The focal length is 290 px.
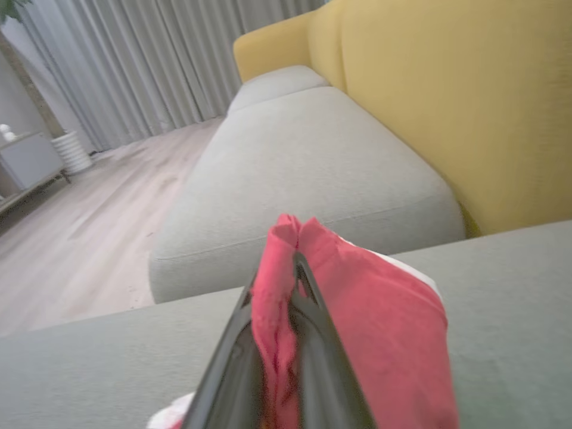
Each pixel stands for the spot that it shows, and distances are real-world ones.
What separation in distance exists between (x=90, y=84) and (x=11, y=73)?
2.268 feet

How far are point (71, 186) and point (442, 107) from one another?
285.6cm

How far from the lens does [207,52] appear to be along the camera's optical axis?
10.164 ft

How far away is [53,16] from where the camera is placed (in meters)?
2.85

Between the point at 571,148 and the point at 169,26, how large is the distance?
11.465 feet

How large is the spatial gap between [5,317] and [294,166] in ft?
4.29

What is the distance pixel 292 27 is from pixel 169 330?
2550mm

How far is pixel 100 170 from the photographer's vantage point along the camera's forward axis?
270.4 cm

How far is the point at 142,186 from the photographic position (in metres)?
1.97

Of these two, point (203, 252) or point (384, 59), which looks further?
point (384, 59)

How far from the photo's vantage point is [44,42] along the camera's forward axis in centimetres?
294.1

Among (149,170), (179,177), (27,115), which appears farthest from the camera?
(27,115)

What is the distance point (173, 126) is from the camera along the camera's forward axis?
11.201 feet

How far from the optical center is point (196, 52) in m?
3.09

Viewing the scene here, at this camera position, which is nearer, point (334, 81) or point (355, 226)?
point (355, 226)

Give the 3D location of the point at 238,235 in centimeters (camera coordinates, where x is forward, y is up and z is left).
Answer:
(49.5, -3.5, 8.0)

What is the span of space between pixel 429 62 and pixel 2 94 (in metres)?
3.43

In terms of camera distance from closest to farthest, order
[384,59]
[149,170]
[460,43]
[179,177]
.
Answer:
[460,43] → [384,59] → [179,177] → [149,170]

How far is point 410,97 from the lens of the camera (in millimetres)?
673

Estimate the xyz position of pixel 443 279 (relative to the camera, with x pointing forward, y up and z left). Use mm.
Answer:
(268, -60, -144)

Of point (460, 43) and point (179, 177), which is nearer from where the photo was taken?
point (460, 43)

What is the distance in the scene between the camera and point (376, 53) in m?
0.86

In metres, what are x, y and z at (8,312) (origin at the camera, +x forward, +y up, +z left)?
(1.086, -0.390, 1.117)
